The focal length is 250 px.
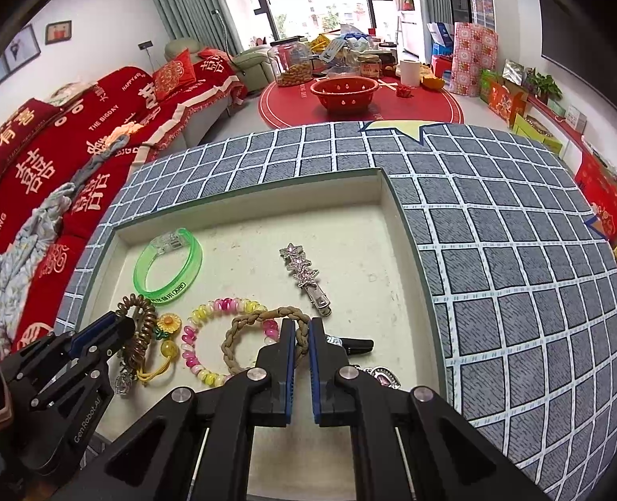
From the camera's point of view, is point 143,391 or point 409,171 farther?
point 409,171

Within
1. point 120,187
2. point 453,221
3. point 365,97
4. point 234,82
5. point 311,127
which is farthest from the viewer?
point 234,82

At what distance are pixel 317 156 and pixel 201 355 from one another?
0.227m

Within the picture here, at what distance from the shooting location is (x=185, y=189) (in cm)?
28.0

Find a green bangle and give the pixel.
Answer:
(169, 268)

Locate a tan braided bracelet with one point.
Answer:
(242, 331)

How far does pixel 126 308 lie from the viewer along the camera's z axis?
156mm

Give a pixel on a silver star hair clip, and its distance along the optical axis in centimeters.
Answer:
(304, 276), 16.3 centimeters

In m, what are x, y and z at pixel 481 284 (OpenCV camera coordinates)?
(0.125, 0.022, 0.143)

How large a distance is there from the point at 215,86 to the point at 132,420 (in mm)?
1955

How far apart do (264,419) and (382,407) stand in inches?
1.42

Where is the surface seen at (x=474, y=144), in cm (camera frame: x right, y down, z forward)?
(21.3, -13.9, 23.8)

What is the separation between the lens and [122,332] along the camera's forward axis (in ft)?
0.442

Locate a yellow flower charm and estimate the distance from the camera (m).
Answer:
[169,325], 0.156 m

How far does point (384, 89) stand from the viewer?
2.176 ft

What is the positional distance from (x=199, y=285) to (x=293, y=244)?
8.3 cm

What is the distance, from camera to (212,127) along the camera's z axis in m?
1.666

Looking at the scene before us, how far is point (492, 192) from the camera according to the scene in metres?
0.190

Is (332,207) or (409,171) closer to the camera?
(332,207)

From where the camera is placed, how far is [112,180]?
0.724m

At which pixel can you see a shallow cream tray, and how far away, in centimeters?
(401, 240), 15.3 centimeters

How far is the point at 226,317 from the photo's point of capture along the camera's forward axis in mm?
161

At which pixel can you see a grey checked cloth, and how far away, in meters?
(504, 272), 0.143 meters
